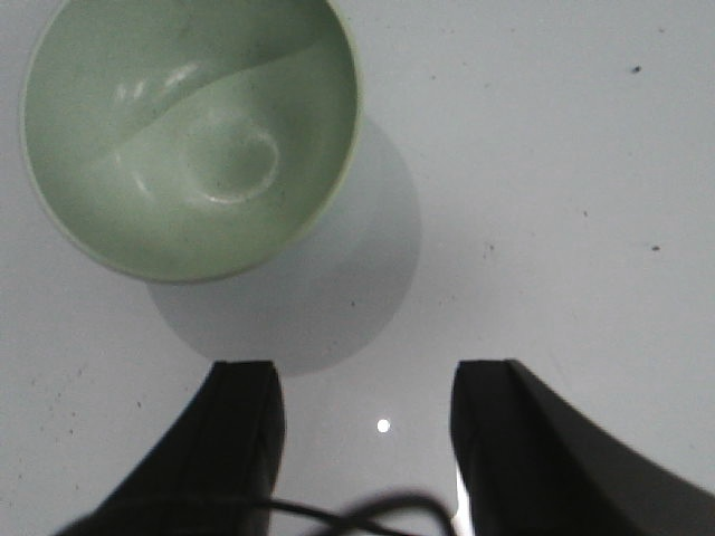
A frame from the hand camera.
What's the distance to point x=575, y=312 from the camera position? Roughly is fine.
The depth is 25 centimetres.

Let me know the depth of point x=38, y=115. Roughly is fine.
Point x=38, y=115 sits about 23 centimetres away.

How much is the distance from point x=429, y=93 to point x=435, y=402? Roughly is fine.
It comes to 15 centimetres.

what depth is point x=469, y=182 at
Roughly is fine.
Somewhere near 26 centimetres.

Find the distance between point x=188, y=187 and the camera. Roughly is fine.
I'd estimate 27 centimetres.

